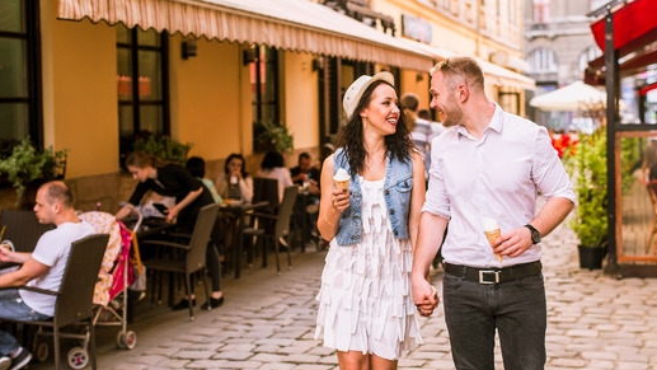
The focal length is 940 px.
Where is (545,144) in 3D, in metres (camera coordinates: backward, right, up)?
(-3.70, 0.87, 0.16)

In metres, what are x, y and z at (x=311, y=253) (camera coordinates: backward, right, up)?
(-11.77, -0.20, -0.85)

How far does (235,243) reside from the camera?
33.8 feet

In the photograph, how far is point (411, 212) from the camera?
13.4 feet

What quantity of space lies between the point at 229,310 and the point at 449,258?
472cm

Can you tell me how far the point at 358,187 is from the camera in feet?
13.3

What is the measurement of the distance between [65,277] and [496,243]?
333cm

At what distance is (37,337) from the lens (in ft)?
21.5

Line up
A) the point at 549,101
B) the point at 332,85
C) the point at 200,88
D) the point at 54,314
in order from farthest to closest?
the point at 549,101, the point at 332,85, the point at 200,88, the point at 54,314

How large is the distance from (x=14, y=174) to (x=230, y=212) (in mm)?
2449

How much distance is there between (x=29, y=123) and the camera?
28.3ft

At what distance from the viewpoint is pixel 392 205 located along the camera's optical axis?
4.02 meters

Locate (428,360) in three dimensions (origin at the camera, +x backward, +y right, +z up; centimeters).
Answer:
(-632, 68, -118)

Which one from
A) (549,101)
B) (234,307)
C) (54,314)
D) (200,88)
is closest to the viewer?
(54,314)

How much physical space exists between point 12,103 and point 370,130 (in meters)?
5.17

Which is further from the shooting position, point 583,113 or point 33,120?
point 583,113

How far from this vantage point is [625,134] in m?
9.15

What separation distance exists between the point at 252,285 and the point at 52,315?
365 centimetres

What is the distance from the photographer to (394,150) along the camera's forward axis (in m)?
4.09

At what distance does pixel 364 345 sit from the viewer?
3.98m

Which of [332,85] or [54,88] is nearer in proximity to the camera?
[54,88]

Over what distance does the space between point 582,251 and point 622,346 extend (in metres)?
3.55

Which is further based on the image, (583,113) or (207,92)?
(583,113)
